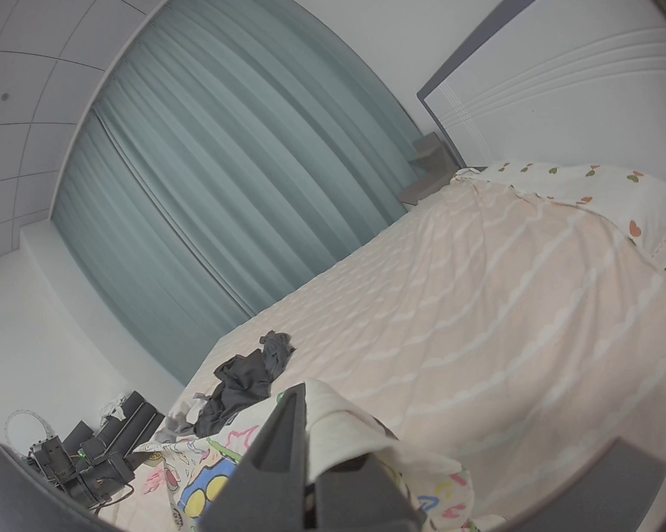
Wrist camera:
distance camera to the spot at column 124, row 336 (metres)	1.779
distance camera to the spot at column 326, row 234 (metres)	1.468
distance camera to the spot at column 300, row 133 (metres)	1.243
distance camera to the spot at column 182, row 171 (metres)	1.306
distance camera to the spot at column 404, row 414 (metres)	0.298
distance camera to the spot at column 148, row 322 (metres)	1.800
